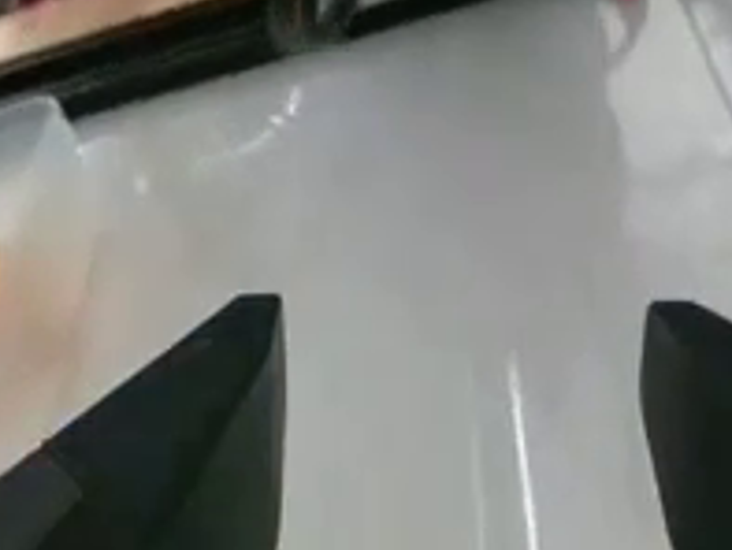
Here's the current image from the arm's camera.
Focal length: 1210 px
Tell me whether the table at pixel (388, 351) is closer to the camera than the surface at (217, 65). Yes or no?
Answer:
Yes
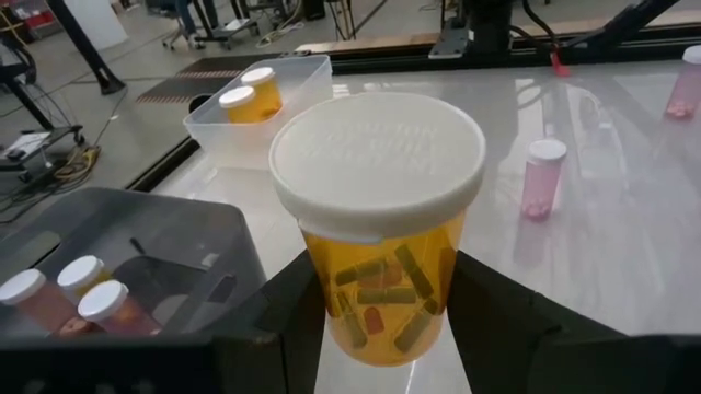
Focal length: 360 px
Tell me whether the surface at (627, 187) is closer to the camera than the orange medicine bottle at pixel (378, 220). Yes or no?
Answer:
No
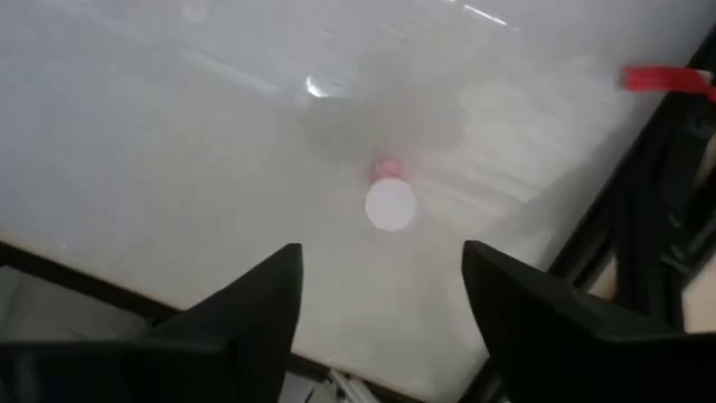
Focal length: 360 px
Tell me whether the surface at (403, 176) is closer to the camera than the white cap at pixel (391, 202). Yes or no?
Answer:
No
